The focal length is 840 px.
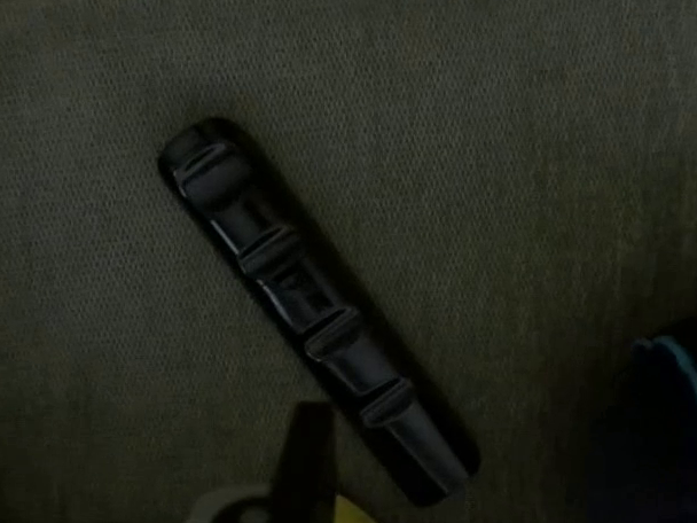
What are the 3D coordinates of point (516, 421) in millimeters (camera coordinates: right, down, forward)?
(91, 87, 447)

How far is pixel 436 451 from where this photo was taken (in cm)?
42.0

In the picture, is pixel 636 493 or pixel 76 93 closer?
pixel 636 493

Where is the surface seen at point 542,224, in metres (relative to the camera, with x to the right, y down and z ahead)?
(0.101, -0.019, 0.435)

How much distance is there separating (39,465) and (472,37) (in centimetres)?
31.2

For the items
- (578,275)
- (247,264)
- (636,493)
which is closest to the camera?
(636,493)

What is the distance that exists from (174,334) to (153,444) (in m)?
0.06

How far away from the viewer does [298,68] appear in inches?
16.88

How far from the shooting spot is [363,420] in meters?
0.42

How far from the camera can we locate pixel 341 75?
0.43 metres

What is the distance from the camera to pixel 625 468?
353 mm

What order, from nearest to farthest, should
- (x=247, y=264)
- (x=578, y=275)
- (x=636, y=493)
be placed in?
(x=636, y=493)
(x=247, y=264)
(x=578, y=275)

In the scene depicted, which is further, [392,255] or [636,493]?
[392,255]

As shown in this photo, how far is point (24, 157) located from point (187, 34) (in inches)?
3.98

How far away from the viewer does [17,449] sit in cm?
44.2

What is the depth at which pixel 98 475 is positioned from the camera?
44.3 centimetres

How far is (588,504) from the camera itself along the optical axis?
387mm

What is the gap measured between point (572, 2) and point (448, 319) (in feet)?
0.56

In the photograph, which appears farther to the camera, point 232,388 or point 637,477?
point 232,388

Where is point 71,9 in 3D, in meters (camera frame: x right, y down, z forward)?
(-0.135, -0.123, 0.435)

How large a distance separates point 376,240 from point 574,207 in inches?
4.14

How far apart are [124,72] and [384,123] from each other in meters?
0.13

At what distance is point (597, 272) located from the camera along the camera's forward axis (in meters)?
0.44
